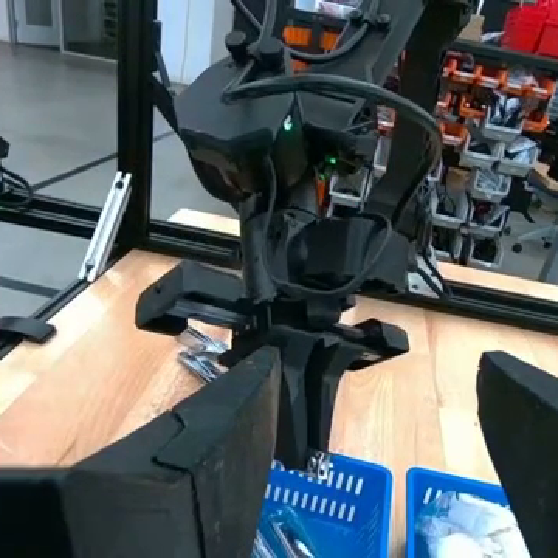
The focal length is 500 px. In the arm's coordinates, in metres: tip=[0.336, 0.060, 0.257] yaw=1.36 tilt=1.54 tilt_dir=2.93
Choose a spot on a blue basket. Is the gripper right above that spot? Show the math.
Blue basket: pixel (343, 504)
Going straight down, the gripper lands: below the picture
Error right in the picture ~ 0.035 m
Error up in the picture ~ 0.176 m
Picture right, in the arm's axes = (cos(yaw), sin(yaw)) = (cos(1.36), sin(1.36)) = (0.209, 0.978)
Picture up, in the arm's axes = (-sin(yaw), cos(yaw)) = (-0.978, 0.209)
Move = error right * picture right + error up * picture up = 0.035 * (0.209, 0.978) + 0.176 * (-0.978, 0.209) = (-0.165, 0.071) m
Goal = tip + move = (0.336, 0.060) + (-0.165, 0.071) = (0.171, 0.131) m
Length of the move = sqrt((-0.165)**2 + 0.071**2) = 0.180 m
Lined up (within 0.02 m)? 0.180 >= 0.02, so no
